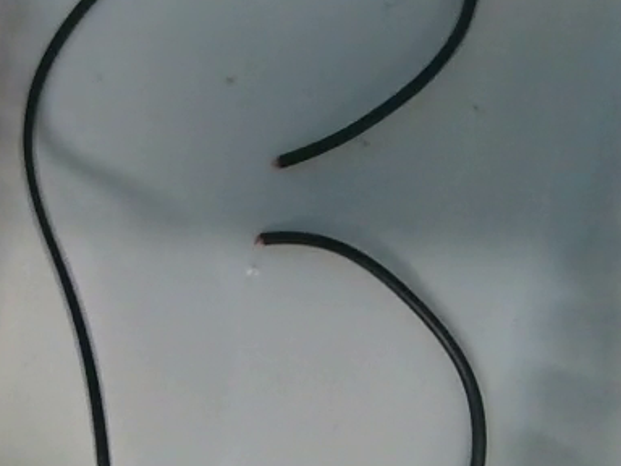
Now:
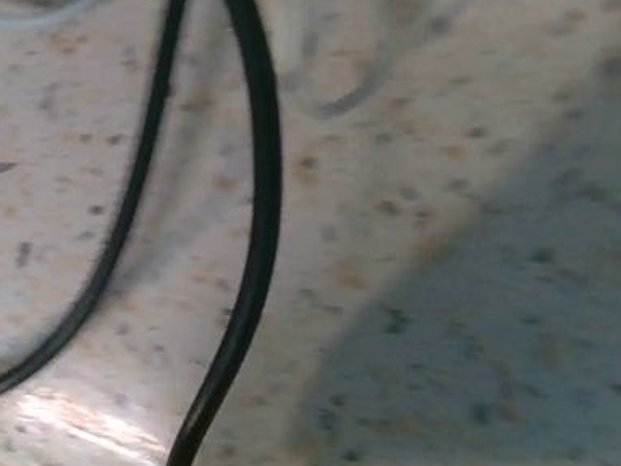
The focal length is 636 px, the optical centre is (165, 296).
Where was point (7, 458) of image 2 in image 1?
out of view
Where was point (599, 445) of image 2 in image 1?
out of view
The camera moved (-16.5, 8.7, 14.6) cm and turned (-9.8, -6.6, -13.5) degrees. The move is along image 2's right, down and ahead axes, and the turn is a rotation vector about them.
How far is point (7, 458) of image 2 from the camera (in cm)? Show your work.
Match in image 1: out of view, so can't triangulate
Depth: about 11.3 cm
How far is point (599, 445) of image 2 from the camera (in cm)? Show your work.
Match in image 1: out of view, so can't triangulate
Depth: about 8.4 cm
